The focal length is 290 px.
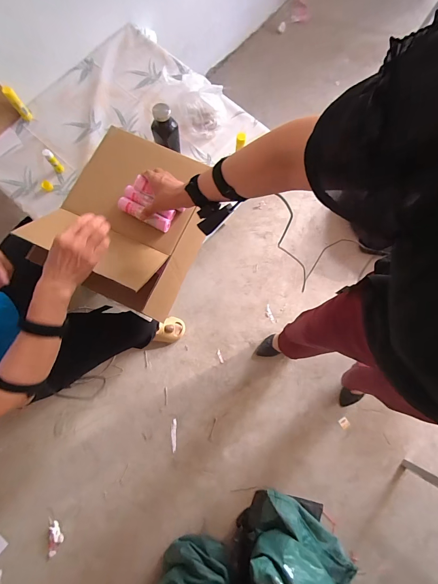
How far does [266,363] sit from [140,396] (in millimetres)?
618

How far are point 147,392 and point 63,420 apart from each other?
408 millimetres

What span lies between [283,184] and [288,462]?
128.1 centimetres

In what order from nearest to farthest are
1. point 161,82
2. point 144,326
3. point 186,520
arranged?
point 144,326, point 161,82, point 186,520

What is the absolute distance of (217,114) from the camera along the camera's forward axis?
1.003m

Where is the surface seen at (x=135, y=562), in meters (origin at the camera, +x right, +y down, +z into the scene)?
(-0.338, 1.098, 1.169)

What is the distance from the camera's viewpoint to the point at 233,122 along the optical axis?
105.9cm

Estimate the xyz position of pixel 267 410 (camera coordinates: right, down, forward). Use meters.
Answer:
(0.225, 0.548, 1.330)

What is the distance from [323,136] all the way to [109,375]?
1.344 m

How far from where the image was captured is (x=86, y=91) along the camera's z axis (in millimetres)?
1113

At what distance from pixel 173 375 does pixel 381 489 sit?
1.068m

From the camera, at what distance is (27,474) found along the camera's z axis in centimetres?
130.5

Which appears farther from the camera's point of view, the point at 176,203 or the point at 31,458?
the point at 31,458

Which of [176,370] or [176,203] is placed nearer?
[176,203]

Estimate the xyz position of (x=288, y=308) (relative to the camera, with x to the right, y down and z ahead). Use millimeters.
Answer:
(347, 82, 1449)

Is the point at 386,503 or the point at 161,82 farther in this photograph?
the point at 386,503

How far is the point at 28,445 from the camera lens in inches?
53.61

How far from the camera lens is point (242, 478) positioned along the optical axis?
4.183ft

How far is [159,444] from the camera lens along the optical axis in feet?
4.257

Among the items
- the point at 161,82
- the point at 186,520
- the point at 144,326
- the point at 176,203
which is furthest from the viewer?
the point at 186,520

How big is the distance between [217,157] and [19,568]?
182.2 cm

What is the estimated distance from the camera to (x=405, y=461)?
128.9cm

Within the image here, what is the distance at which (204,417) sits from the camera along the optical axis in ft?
4.359
